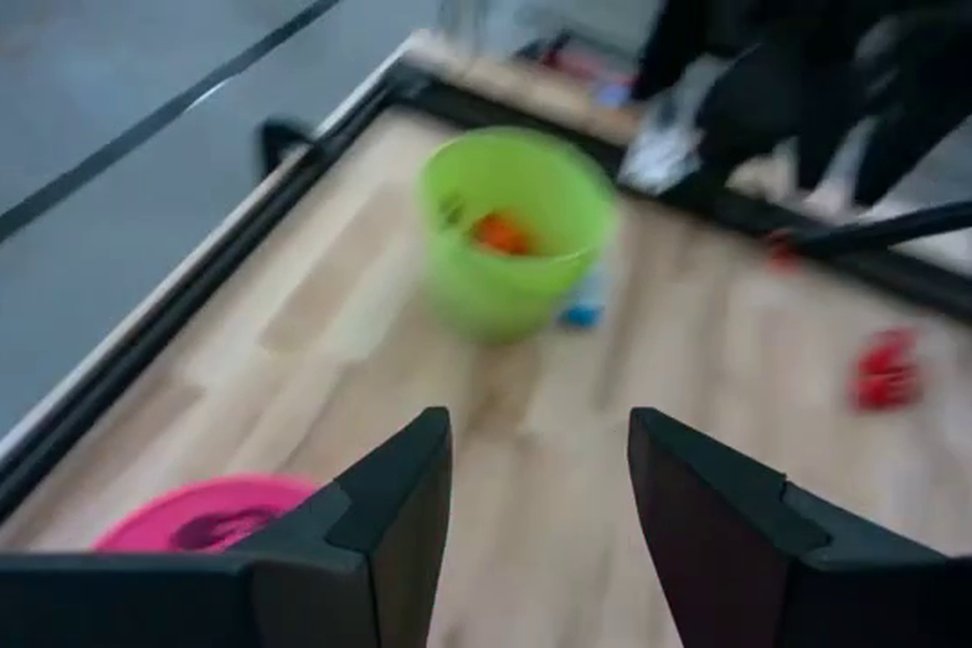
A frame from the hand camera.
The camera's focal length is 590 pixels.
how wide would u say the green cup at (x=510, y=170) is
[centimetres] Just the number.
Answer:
13
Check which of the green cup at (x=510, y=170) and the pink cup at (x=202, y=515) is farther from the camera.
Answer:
green cup
